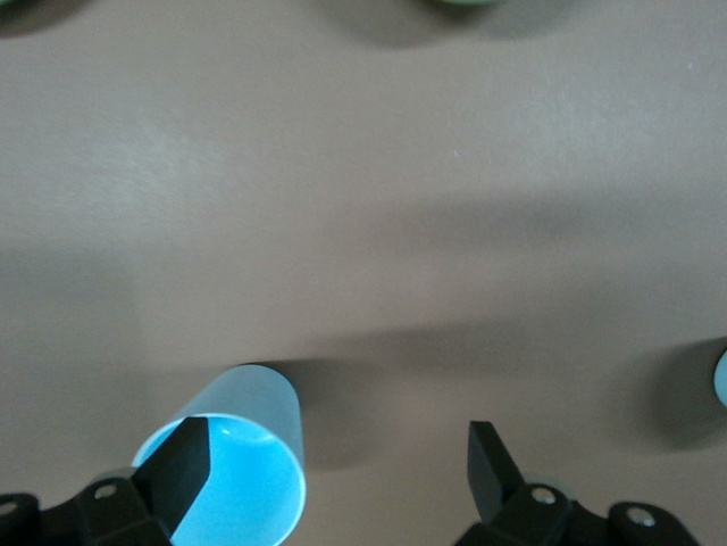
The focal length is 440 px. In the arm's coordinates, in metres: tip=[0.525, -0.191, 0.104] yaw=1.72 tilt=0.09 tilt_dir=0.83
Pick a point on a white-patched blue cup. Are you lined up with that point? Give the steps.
White-patched blue cup: pixel (251, 501)
Going straight down, the gripper lands at: (340, 352)
Error right in the picture ≈ -0.049 m
Error up in the picture ≈ -0.066 m
Picture right, in the arm's axes = (cos(yaw), sin(yaw)) = (cos(1.72), sin(1.72)) = (-0.149, 0.989)
Picture up, in the arm's axes = (-sin(yaw), cos(yaw)) = (-0.989, -0.149)
Move = error right × picture right + error up × picture up = -0.049 × (-0.149, 0.989) + (-0.066) × (-0.989, -0.149) = (0.073, -0.039) m
Goal = tip + move = (0.525, -0.191) + (0.073, -0.039) = (0.598, -0.230) m
Distance to move = √(0.073² + (-0.039)²) = 0.083 m
Lined up (within 0.02 m)? 0.083 ≥ 0.02, so no
